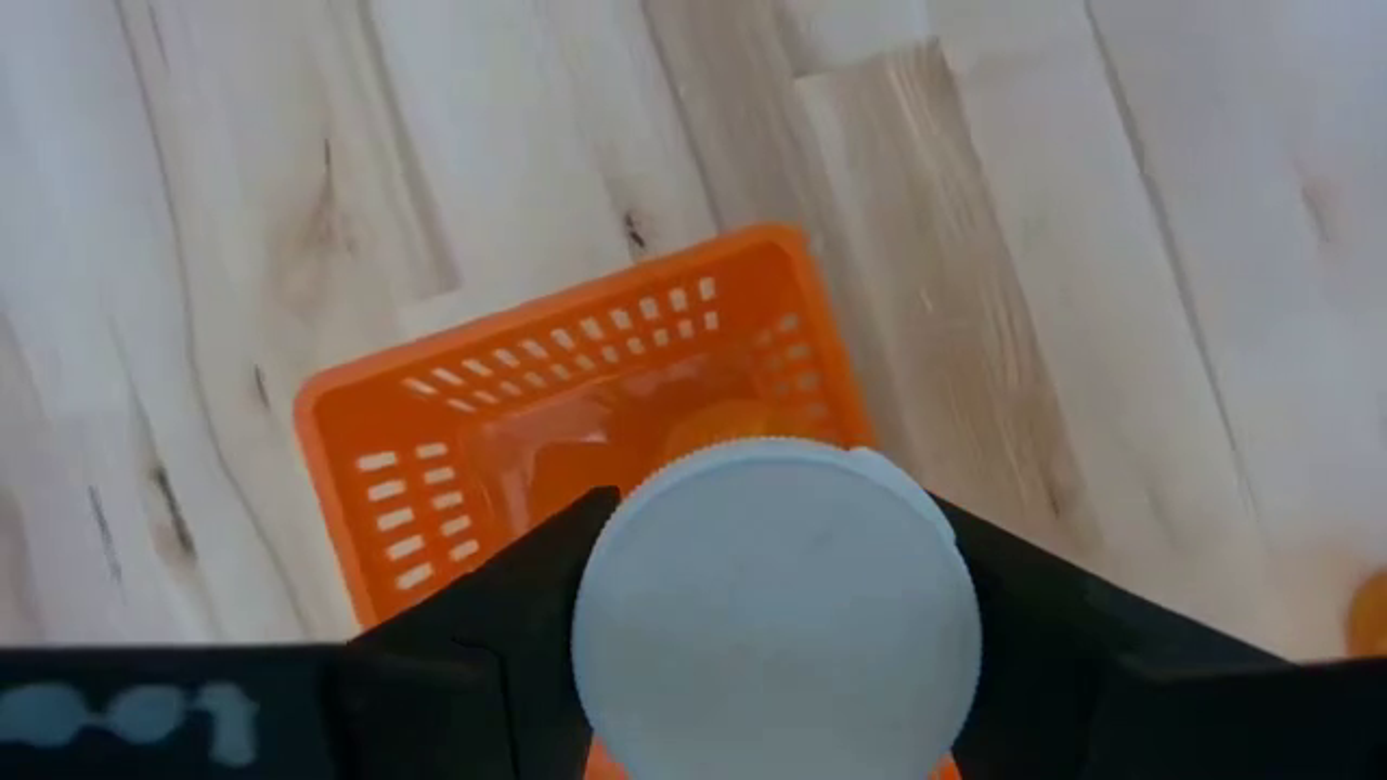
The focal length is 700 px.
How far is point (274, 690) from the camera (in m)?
0.035
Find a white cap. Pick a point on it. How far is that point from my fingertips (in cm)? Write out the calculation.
Where the fingertips would meet: at (764, 519), depth: about 11.0 cm
White cap: at (776, 631), depth: about 7.8 cm
Forward = object depth - fingertip depth = 7.8 - 11.0 = -3.2 cm
Right of the fingertips: about -0.1 cm
Down from the fingertips: about 0.7 cm
Straight-line distance = sqrt(forward^2 + right^2 + down^2) = sqrt((-3.2)^2 + (-0.1)^2 + 0.7^2) = 3.3 cm
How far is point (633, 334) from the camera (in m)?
0.176
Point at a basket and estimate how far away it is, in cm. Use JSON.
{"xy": [536, 404], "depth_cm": 20.0}
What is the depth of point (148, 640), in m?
0.202
